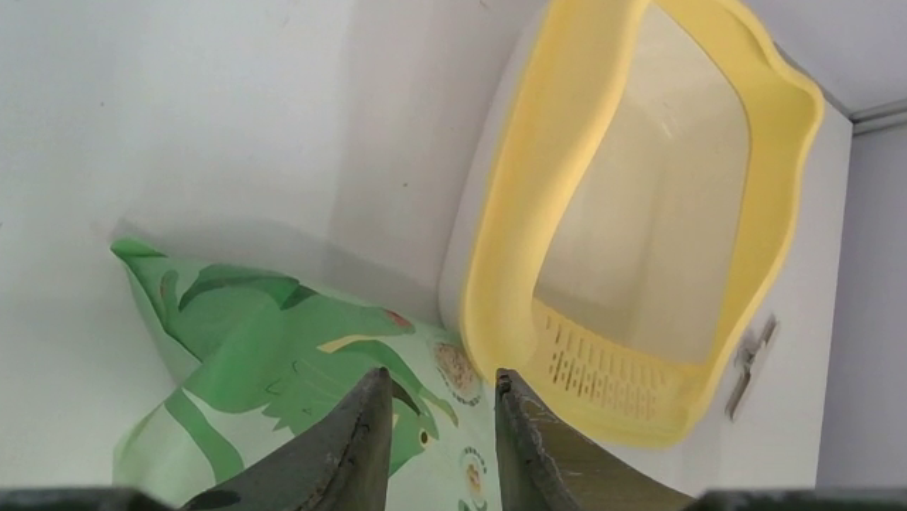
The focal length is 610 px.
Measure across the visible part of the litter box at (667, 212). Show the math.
True size ~ 27.3 cm
Endpoints: (481, 137), (782, 258)
Size in the image = sqrt((782 - 481)**2 + (258 - 137)**2) = 324 px
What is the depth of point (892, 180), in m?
0.872
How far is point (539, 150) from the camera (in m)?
0.408
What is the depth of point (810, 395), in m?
0.800
